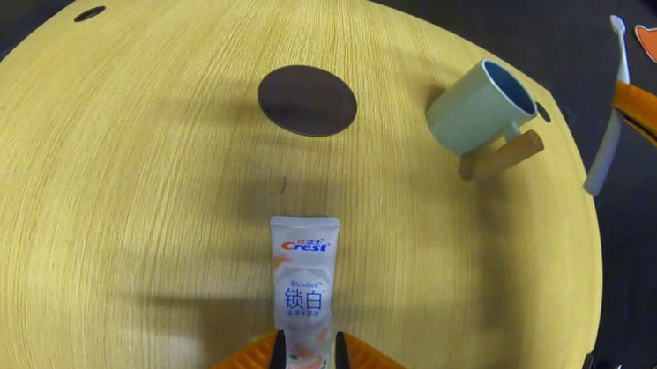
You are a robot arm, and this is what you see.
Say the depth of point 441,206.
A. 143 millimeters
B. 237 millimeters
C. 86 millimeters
B
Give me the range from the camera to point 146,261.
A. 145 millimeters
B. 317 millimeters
A
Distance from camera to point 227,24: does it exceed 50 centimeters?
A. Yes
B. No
B
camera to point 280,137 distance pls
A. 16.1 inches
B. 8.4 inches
B
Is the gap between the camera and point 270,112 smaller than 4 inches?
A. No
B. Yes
A
